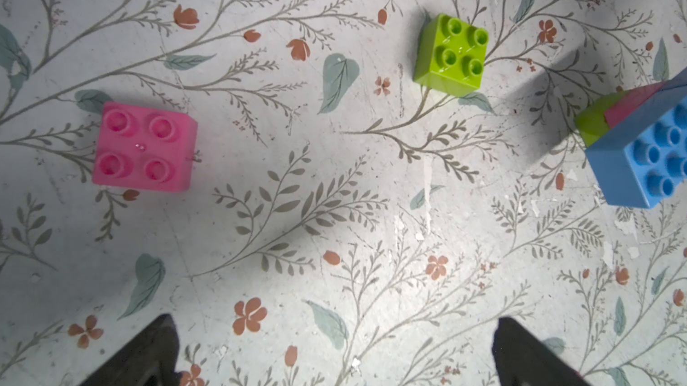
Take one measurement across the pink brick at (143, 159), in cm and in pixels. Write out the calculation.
Real span ≈ 3.1 cm
Opposite edges: (140, 189), (150, 109)
Span in pixels = √((150 - 140)² + (189 - 109)²) = 81 px
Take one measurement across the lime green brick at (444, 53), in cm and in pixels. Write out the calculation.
Real span ≈ 3.5 cm
Opposite edges: (419, 49), (483, 61)
Span in pixels = √((483 - 419)² + (61 - 49)²) = 65 px
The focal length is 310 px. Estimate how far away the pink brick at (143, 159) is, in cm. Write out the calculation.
Depth = focal length × real span / span in pixels = 310 × 3.1 / 81 = 11.9 cm
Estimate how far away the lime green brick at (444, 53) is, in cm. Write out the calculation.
Depth = focal length × real span / span in pixels = 310 × 3.5 / 65 = 16.7 cm
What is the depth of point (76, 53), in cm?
13.7
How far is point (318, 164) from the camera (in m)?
0.162
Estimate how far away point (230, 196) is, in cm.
15.1
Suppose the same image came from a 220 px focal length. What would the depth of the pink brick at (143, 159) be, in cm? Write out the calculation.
Depth = focal length × real span / span in pixels = 220 × 3.1 / 81 = 8.4 cm
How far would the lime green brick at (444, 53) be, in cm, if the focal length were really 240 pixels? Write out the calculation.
Depth = focal length × real span / span in pixels = 240 × 3.5 / 65 = 12.9 cm
